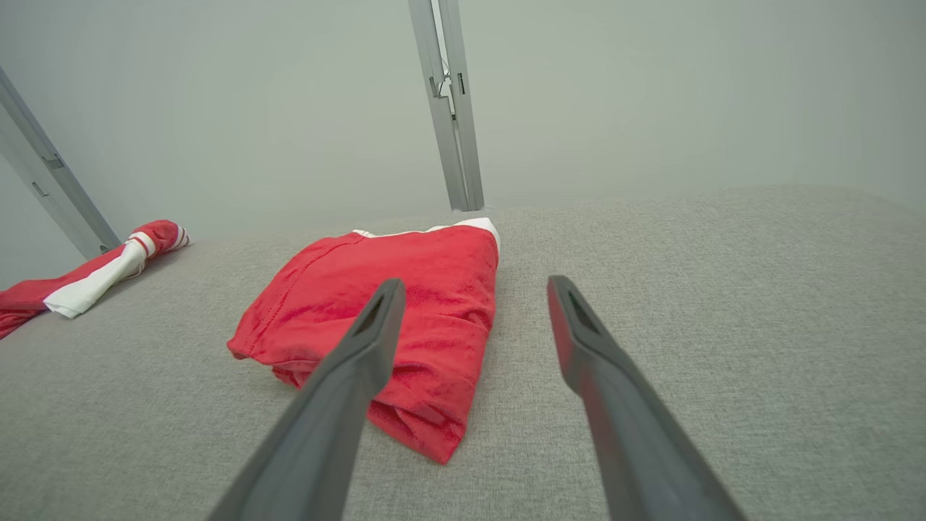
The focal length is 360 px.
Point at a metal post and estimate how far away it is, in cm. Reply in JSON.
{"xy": [446, 131], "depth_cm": 70.6}
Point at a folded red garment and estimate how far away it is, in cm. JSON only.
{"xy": [326, 297], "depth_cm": 24.2}
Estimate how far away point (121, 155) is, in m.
0.829
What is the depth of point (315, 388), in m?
0.070
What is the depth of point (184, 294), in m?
0.383
